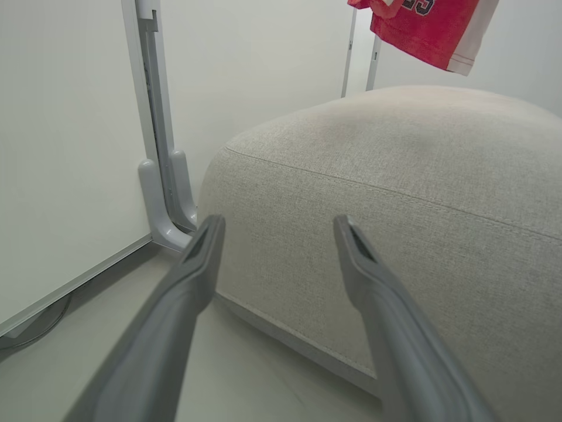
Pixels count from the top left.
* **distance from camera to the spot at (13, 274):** 17.0 inches
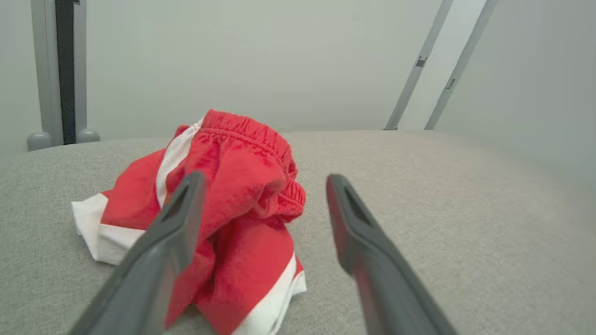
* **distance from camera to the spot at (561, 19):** 30.1 inches
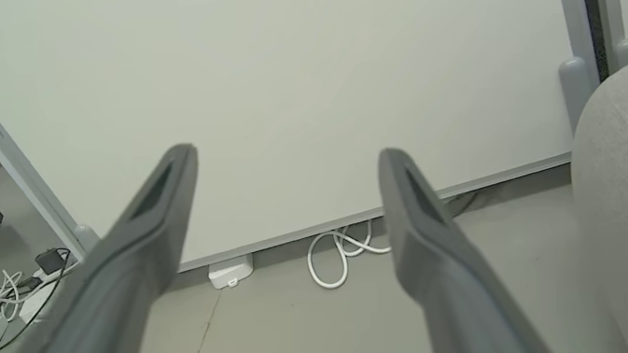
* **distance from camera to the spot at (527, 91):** 29.0 inches
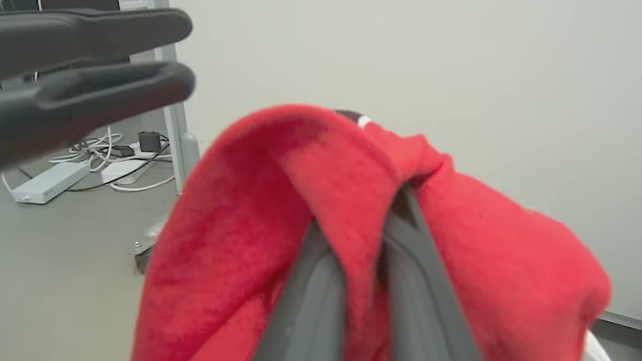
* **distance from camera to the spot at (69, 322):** 32.4 inches
